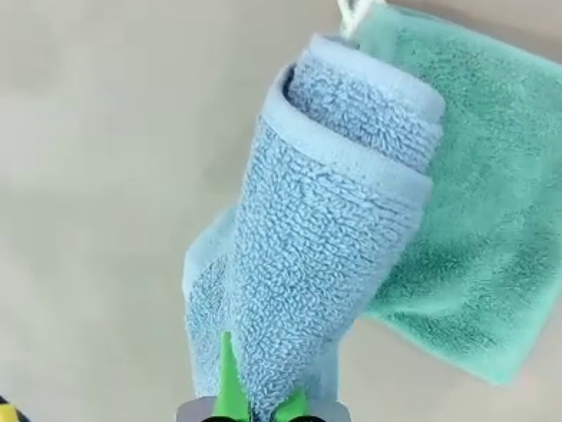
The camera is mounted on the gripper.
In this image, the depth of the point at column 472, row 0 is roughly 10 inches.
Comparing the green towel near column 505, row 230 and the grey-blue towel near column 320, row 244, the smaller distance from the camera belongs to the grey-blue towel.
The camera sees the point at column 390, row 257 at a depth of 5 inches.
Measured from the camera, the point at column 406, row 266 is 12 inches away.
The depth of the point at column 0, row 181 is 18 inches.
